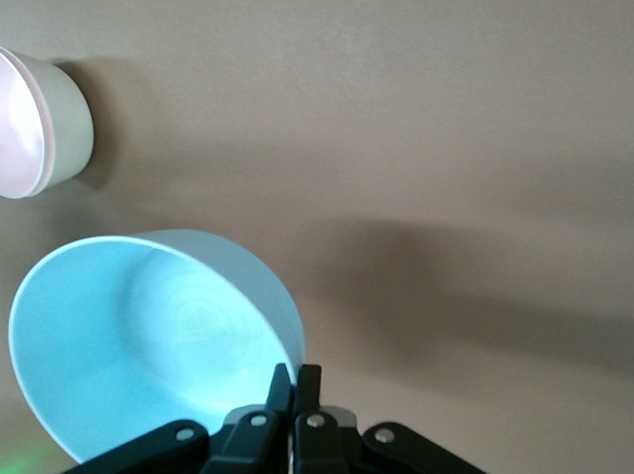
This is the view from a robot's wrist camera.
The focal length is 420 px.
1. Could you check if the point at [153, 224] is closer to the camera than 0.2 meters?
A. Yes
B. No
B
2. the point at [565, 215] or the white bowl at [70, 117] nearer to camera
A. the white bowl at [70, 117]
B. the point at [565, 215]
B
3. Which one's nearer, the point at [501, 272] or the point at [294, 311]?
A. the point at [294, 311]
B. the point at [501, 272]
A
